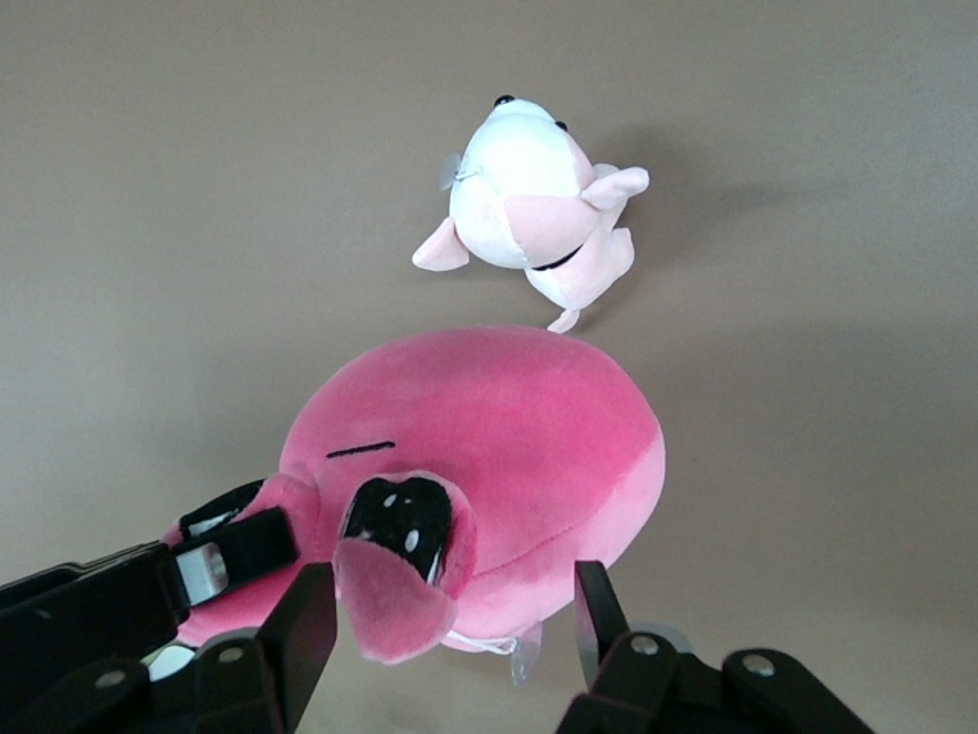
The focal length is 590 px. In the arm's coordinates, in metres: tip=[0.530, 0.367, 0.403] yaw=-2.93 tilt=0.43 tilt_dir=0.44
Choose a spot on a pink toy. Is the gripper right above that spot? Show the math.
Pink toy: pixel (463, 462)
Where the gripper would land: (516, 513)
Error right in the picture ≈ -0.020 m
Error up in the picture ≈ 0.017 m
Picture right, in the arm's axes = (cos(yaw), sin(yaw)) = (cos(-2.93), sin(-2.93)) = (-0.978, -0.210)
Picture up, in the arm's axes = (-sin(yaw), cos(yaw)) = (0.210, -0.978)
Move = error right × picture right + error up × picture up = -0.020 × (-0.978, -0.210) + 0.017 × (0.210, -0.978) = (0.023, -0.012) m
Target = tip + move = (0.530, 0.367) + (0.023, -0.012) = (0.553, 0.355) m
Distance to move = √(0.023² + (-0.012)²) = 0.026 m
Lined up (within 0.02 m)? 0.026 ≥ 0.02, so no
